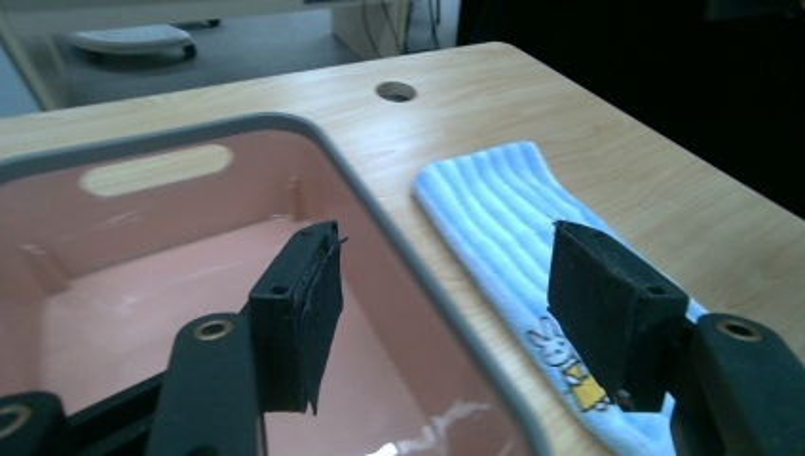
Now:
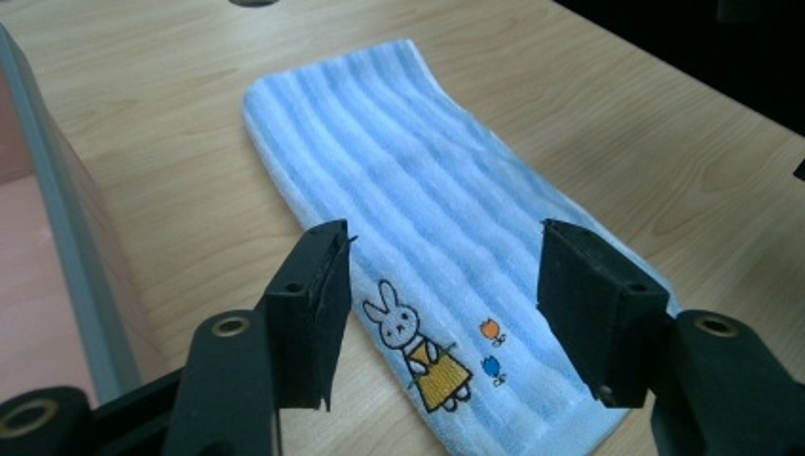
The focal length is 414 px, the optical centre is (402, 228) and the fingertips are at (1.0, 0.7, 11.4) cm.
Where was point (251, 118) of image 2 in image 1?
[426, 193]
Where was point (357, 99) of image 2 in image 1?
[498, 184]
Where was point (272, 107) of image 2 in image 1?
[442, 185]
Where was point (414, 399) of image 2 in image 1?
[569, 403]
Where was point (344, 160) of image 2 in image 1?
[497, 229]
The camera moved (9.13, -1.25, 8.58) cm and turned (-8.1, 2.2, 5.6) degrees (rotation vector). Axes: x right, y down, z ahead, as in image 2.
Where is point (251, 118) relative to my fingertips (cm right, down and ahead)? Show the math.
Match in image 1: (426, 193)
Lens distortion: small
With the camera's turn undone = (426, 193) rotated by (8.1, -2.2, -5.6) degrees = (404, 132)
Parallax in x = 404 − 251 = 153 px
Pixels from centre = 404 − 402 = 2 px
Depth = (focal length × move right − pixels from centre × move ahead) / parallax = (414 × 9.13 − 2 × 8.58) / 153 = (3779.82 − 17.16) / 153 = 3762.66 / 153 = 24.6 cm
Right of the camera = (x − centre x) × depth / focal length = (251 − 402) × 24.6 / 414 = -9.0 cm
Down from the camera = (y − centre y) × depth / focal length = (118 − 228) × 24.6 / 414 = -6.5 cm
From the fingertips = (right, down, depth) − fingertips = (-9.0, -6.5, 24.6) − (1.0, 0.7, 11.4) = (-10.0, -7.2, 13.2) cm
Between the fingers? no
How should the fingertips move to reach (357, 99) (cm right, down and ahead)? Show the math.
Match in image 1: (498, 184)
Lens distortion: small
With the camera's turn undone = (498, 184) rotated by (8.1, -2.2, -5.6) degrees = (476, 116)
Parallax in x = 476 − 357 = 119 px
Pixels from centre = 476 − 402 = 74 px
Depth = (focal length × move right − pixels from centre × move ahead) / parallax = (414 × 9.13 − 74 × 8.58) / 119 = (3779.82 − 634.92) / 119 = 3144.9 / 119 = 26.4 cm
Right of the camera = (x − centre x) × depth / focal length = (357 − 402) × 26.4 / 414 = -2.9 cm
Down from the camera = (y − centre y) × depth / focal length = (99 − 228) × 26.4 / 414 = -8.2 cm
From the fingertips = (right, down, depth) − fingertips = (-2.9, -8.2, 26.4) − (1.0, 0.7, 11.4) = (-3.9, -8.9, 15.0) cm
Between the fingers? no
